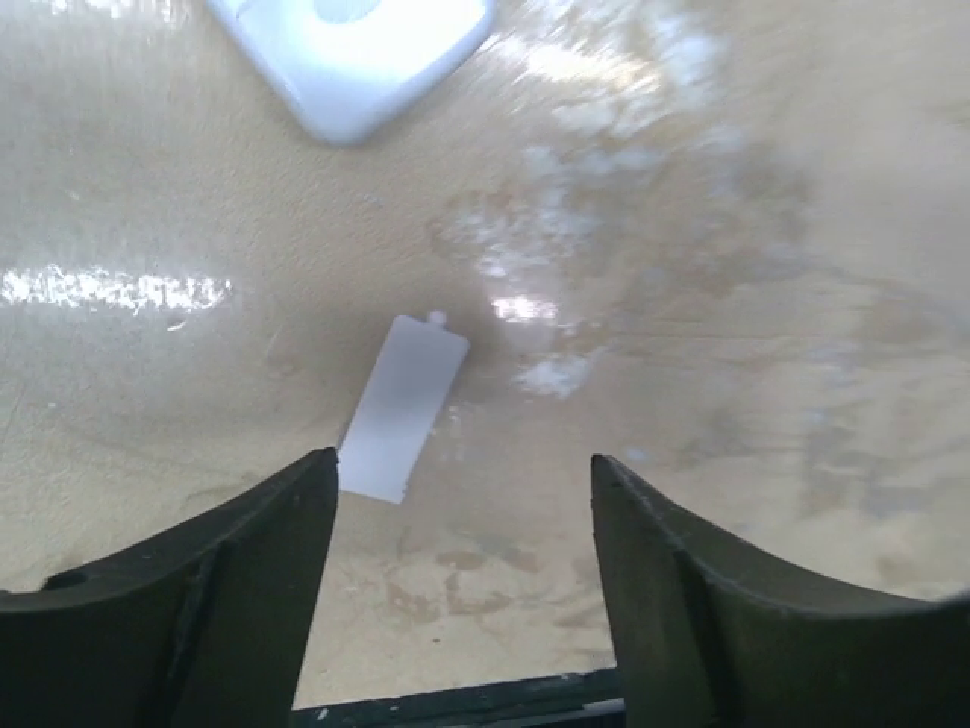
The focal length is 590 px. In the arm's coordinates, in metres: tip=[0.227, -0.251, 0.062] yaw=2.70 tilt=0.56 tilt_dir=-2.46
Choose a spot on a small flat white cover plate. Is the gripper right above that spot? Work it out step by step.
Small flat white cover plate: pixel (402, 410)
Going straight down, the gripper lands at: (431, 400)
Gap right in the image ≈ -0.009 m
Gap up in the image ≈ -0.002 m
Image right, in the arm's axes = (cos(yaw), sin(yaw)) = (cos(2.70), sin(2.70)) = (-0.904, 0.427)
Image up, in the arm's axes = (-sin(yaw), cos(yaw)) = (-0.427, -0.904)
Move = gap right × image right + gap up × image up = -0.009 × (-0.904, 0.427) + (-0.002) × (-0.427, -0.904) = (0.009, -0.002) m
Goal = tip + move = (0.227, -0.251) + (0.009, -0.002) = (0.236, -0.253) m
Length of the move = √(0.009² + (-0.002)²) = 0.009 m
Lined up (within 0.02 m)? 0.009 < 0.02, so yes
